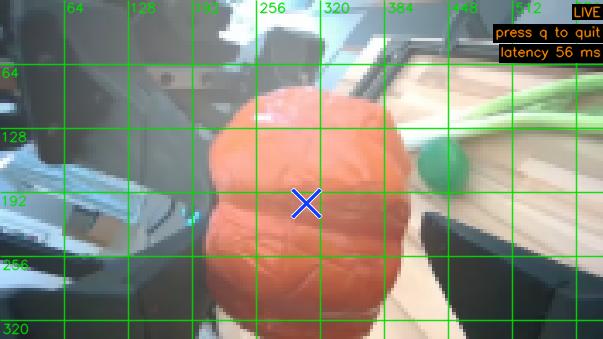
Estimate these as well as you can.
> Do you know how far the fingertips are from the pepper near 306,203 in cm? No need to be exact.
4 centimeters
